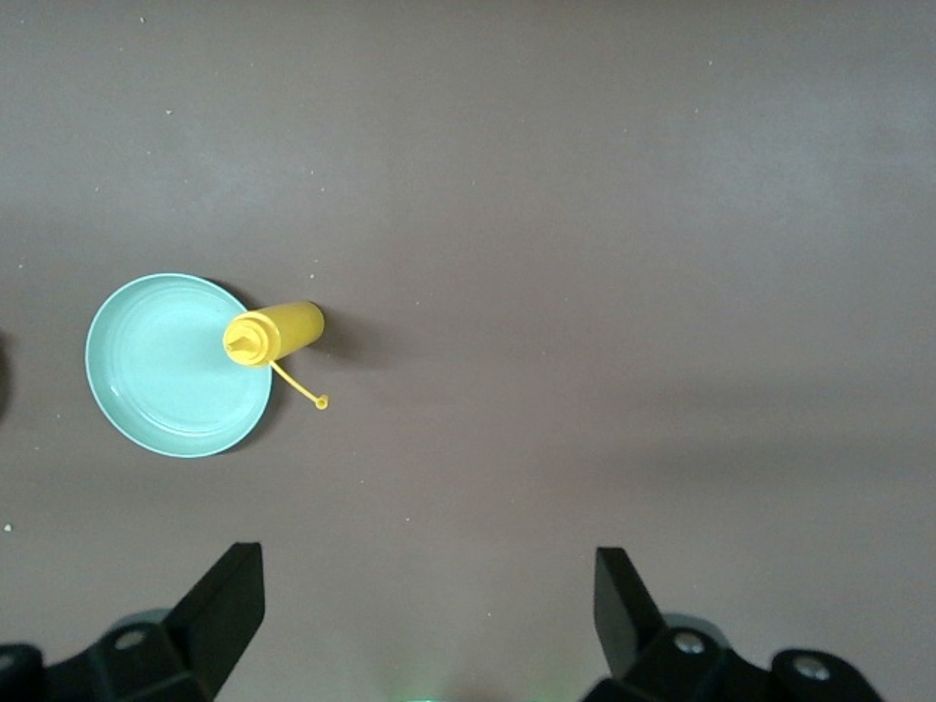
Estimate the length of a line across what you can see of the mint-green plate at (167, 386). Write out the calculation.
True size ≈ 19.9 cm
Opposite edges: (139, 278), (211, 454)
Apparent size = √((211 − 139)² + (454 − 278)²) = 190 px
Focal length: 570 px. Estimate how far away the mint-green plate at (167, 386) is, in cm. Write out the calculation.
Depth = focal length × true size ÷ apparent size = 570 × 19.9 ÷ 190 = 59.7 cm
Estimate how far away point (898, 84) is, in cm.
55.4
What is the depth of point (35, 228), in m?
0.594
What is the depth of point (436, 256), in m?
0.591
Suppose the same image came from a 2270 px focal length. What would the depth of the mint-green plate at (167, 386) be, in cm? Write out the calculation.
Depth = focal length × true size ÷ apparent size = 2270 × 19.9 ÷ 190 = 237.8 cm
